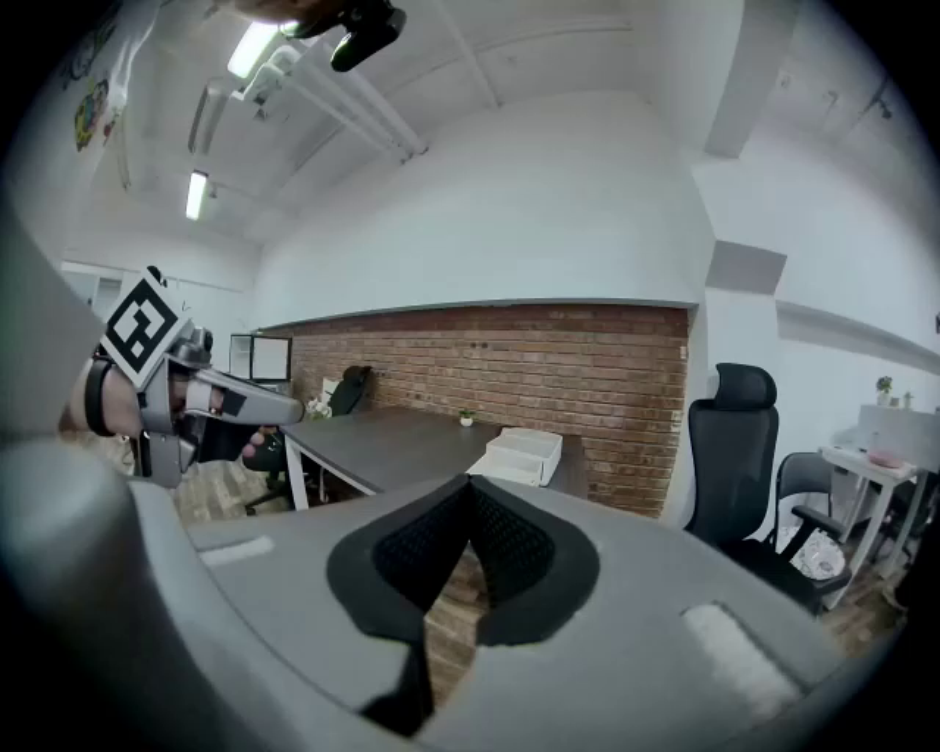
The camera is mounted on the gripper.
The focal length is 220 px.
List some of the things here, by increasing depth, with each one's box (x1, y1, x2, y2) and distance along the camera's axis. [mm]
- white tray: [469, 429, 563, 486]; 590 mm
- black office chair: [242, 366, 372, 516]; 1037 mm
- black chair: [329, 366, 372, 416]; 1443 mm
- whiteboard: [251, 336, 289, 380]; 1708 mm

